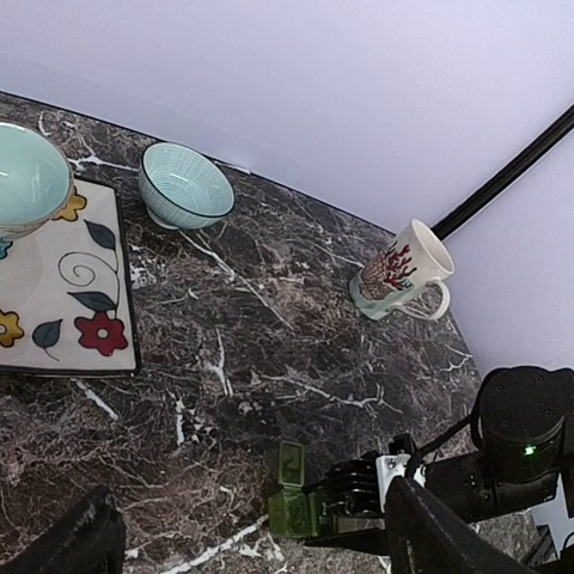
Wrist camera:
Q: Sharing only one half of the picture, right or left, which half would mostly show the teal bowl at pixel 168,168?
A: left
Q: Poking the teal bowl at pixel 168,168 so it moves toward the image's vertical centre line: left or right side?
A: left
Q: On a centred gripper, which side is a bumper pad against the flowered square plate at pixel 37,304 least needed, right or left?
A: right
